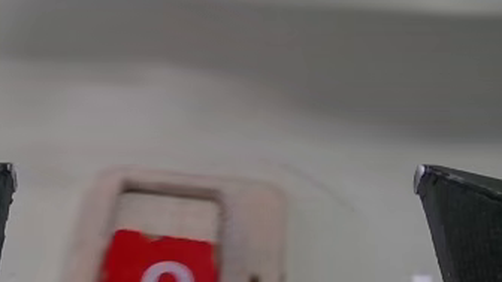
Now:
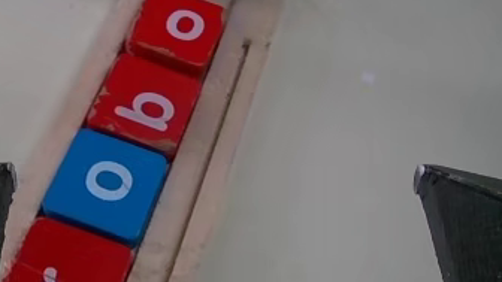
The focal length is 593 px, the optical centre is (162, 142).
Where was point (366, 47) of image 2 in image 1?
[408, 233]
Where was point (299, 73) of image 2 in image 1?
out of view
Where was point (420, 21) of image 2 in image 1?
hidden
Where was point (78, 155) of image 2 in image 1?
out of view
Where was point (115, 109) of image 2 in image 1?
out of view
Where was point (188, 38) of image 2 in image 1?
out of view
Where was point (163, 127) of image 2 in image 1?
out of view
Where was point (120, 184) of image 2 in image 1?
out of view
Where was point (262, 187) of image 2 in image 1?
out of view
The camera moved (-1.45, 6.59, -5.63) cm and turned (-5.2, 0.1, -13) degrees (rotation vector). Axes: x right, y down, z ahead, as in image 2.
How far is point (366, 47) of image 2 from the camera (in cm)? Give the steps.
Same point in image 1: (408, 233)
Lens distortion: small
With the camera's turn undone = (408, 233) rotated by (5.2, -0.1, 13) degrees = (383, 231)
Disparity in y = 231 − 47 = 184 px
Pixels from centre = 231 − 142 = 89 px
Depth = (focal length × move down − pixels from centre × move ahead) ÷ disparity = (593 × 6.59 − 89 × (-5.63)) ÷ 184 = (3907.87 − (-501.07)) ÷ 184 = 4408.94 ÷ 184 = 24.0 cm
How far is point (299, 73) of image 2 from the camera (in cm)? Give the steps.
Same point in image 1: out of view, so can't triangulate
Estimated depth ≈ 22.5 cm
